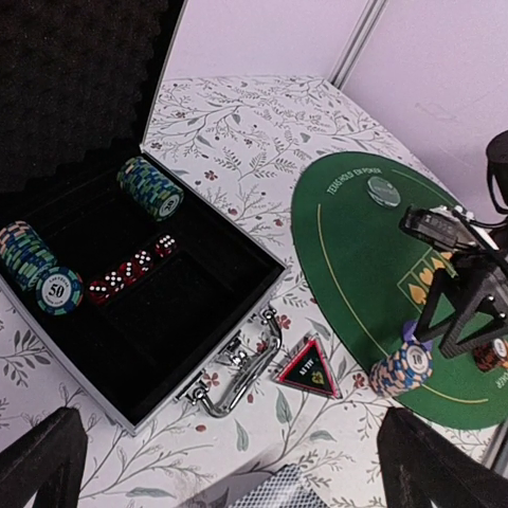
If one sentence says the case near <41, 87> is not left of centre and another says the case near <41, 87> is not right of centre, which sentence is correct, the first or the second? the second
Turned upside down, would this picture show the dark triangular marker near <308, 373> on the gripper's left? yes
